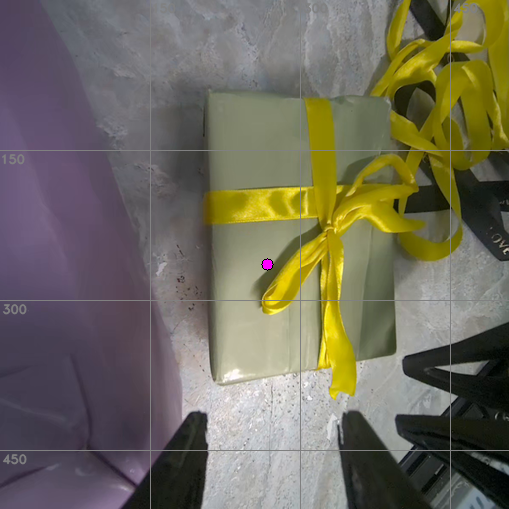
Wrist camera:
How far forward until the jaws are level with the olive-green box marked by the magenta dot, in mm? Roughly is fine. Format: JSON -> {"result_mm": 106}
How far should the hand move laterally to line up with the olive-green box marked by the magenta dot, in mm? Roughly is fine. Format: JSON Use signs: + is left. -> {"left_mm": 4}
